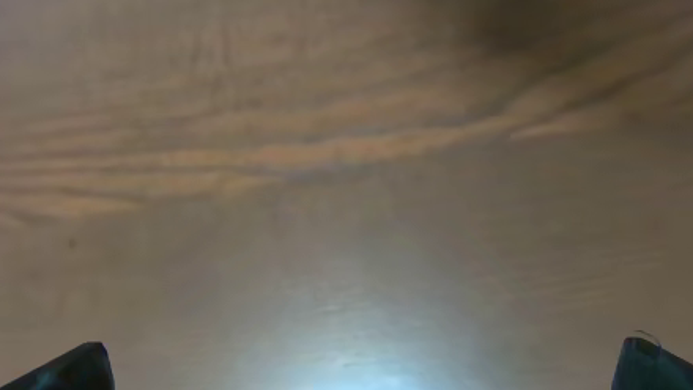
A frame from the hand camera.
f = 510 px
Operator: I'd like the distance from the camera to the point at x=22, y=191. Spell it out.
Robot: thirty-eight centimetres
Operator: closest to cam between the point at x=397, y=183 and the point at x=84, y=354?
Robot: the point at x=84, y=354
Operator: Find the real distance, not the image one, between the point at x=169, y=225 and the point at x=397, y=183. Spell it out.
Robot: sixteen centimetres
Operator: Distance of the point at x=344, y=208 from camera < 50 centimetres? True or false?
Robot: true
